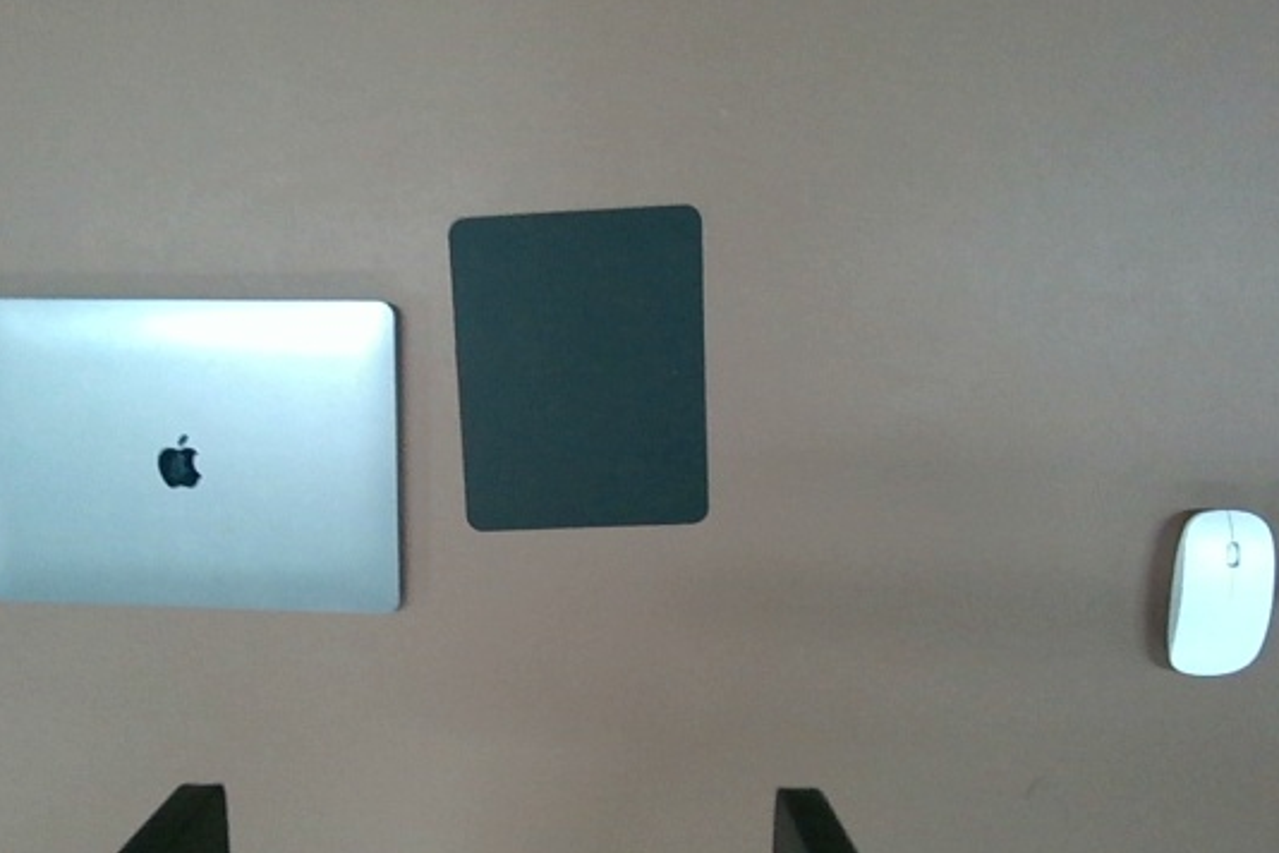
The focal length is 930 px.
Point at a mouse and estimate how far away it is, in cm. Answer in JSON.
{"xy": [1220, 590], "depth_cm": 59.4}
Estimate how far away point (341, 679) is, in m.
0.659
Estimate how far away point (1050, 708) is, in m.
0.637
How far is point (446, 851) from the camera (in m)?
0.677
